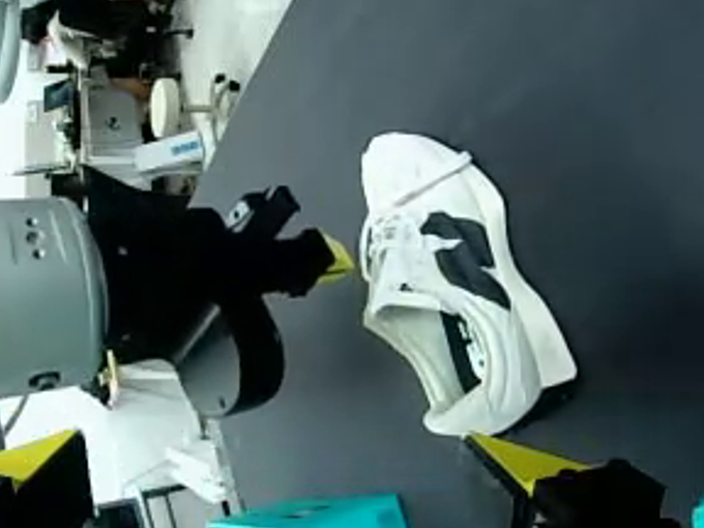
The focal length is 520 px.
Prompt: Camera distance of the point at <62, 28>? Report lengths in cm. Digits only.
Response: 282.7

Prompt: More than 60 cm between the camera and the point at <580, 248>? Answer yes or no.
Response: No.

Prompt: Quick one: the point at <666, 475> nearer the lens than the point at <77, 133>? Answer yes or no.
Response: Yes.

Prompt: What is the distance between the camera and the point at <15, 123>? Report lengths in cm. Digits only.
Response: 337.8

